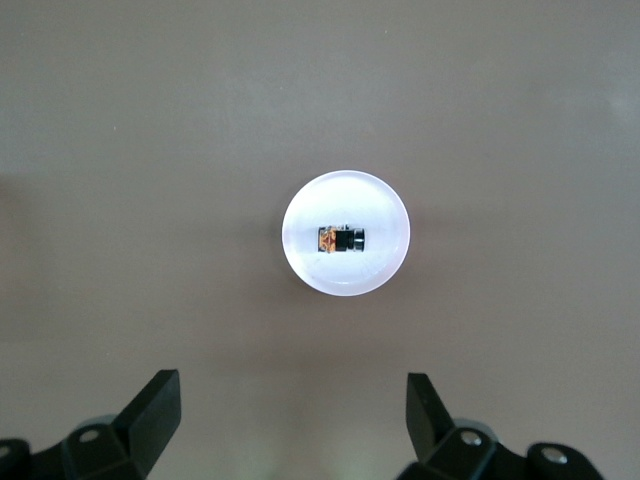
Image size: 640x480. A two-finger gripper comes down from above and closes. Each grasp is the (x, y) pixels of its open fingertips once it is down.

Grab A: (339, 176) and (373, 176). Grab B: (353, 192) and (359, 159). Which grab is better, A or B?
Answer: B

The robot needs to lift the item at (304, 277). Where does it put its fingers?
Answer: [[386, 235], [419, 238]]

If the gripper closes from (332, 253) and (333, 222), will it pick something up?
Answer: Yes

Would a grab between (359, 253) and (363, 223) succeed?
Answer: Yes

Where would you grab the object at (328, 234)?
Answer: [[340, 255], [341, 221]]

